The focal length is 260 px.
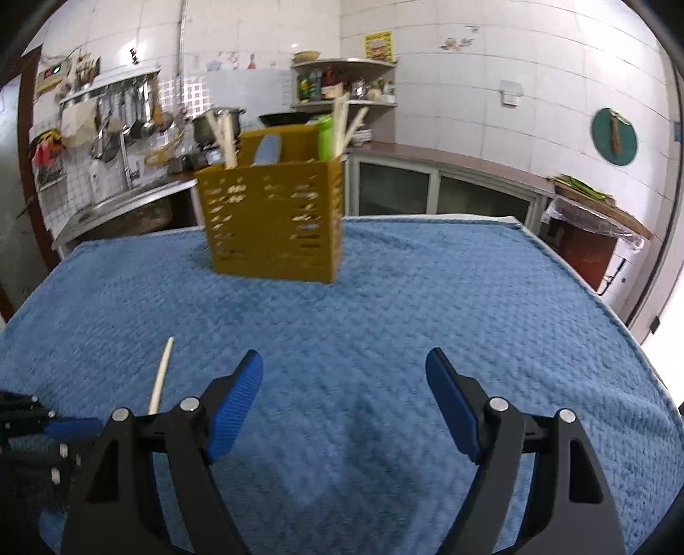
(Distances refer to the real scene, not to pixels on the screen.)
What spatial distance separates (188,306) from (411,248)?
29.1 centimetres

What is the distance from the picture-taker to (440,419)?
0.496 feet

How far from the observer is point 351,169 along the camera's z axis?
1.44 meters

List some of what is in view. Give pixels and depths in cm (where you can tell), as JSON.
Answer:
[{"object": "yellow perforated utensil holder", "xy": [274, 222], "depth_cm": 25.6}, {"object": "kitchen counter", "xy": [449, 158]}, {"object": "covered side table", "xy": [599, 209]}, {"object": "towel", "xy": [428, 290], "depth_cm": 27.2}]

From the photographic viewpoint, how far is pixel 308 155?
0.28 meters

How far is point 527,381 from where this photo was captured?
0.540 feet

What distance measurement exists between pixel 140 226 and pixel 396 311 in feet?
3.41

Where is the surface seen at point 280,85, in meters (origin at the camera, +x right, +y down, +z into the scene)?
(-0.438, -1.372, 1.435)

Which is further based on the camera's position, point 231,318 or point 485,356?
point 231,318

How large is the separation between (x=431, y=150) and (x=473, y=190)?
2.067 ft

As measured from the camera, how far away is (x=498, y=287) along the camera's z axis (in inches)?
10.80

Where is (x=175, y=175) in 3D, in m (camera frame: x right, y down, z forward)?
(-0.811, -0.511, 1.020)

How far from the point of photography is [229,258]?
11.43 inches

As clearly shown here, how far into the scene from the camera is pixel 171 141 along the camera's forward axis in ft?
3.56

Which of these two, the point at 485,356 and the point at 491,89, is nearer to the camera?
the point at 485,356

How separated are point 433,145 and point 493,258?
62.69 inches

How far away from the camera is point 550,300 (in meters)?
0.25

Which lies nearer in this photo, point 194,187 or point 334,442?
point 334,442
